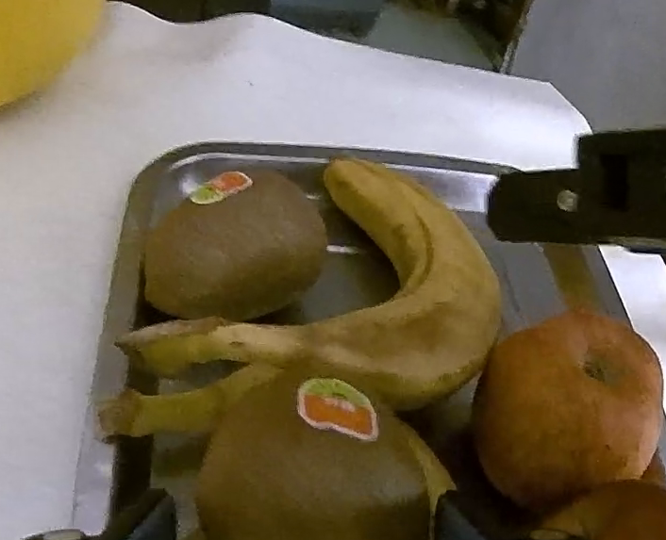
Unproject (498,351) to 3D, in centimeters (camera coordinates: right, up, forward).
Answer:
(5.1, -2.4, 21.0)

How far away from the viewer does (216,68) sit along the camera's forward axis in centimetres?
38.4

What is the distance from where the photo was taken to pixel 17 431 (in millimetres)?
203

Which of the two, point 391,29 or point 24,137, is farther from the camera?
point 391,29

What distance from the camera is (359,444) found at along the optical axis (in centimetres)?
13.1

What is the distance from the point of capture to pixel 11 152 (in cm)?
30.0

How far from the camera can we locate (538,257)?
0.308m

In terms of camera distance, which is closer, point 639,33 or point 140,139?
point 140,139

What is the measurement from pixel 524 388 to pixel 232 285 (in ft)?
0.323

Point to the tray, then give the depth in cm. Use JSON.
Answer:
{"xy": [530, 282], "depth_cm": 29.6}

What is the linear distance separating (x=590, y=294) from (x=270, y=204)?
0.142 m

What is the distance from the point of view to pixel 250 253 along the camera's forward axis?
22.9 centimetres

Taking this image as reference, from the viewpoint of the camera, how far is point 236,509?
0.413 feet

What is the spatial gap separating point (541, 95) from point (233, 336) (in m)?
0.345

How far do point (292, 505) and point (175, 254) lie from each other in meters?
0.126

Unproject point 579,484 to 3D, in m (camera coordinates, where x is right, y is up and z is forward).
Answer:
(0.072, -0.061, 0.186)

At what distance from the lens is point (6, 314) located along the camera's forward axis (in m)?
0.234

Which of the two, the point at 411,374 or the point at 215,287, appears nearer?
the point at 411,374
